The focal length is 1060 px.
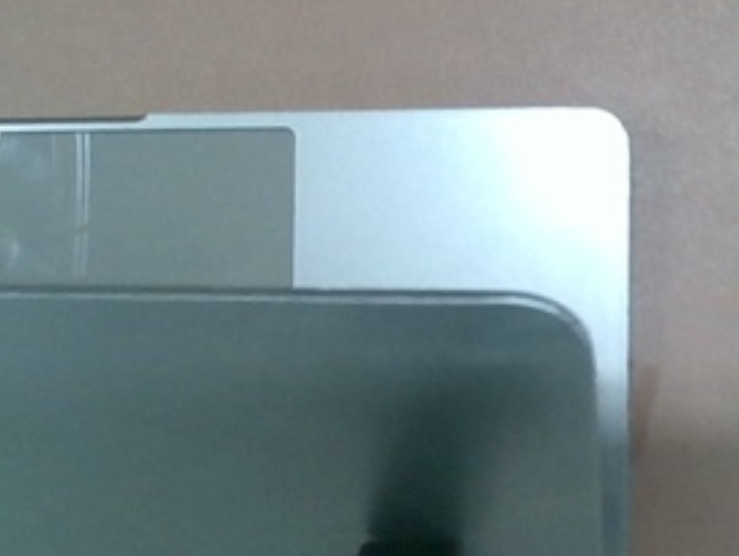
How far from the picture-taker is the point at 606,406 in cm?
25.0

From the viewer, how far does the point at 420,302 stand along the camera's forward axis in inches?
6.42

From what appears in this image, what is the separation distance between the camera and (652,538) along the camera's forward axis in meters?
0.25

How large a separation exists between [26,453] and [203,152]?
0.361ft

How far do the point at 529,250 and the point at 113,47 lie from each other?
128mm

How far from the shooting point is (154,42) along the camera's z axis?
11.44 inches

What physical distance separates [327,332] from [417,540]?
3.4 centimetres

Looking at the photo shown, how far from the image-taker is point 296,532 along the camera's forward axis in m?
0.17

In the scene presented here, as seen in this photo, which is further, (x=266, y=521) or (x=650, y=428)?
(x=650, y=428)

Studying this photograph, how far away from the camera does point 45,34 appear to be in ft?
0.98

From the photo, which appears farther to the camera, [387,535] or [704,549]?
[704,549]

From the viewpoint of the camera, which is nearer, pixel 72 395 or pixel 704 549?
pixel 72 395

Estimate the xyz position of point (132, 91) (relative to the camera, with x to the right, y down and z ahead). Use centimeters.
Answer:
(-6.3, -5.0, 29.2)

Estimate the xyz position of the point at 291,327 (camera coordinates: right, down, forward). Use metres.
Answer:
(-0.012, 0.008, 0.169)

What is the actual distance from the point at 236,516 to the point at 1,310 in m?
0.05

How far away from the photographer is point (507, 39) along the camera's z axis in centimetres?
26.5

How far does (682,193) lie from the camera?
0.25 m

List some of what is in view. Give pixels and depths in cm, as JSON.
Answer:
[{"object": "lid", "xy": [97, 499], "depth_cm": 18.4}]
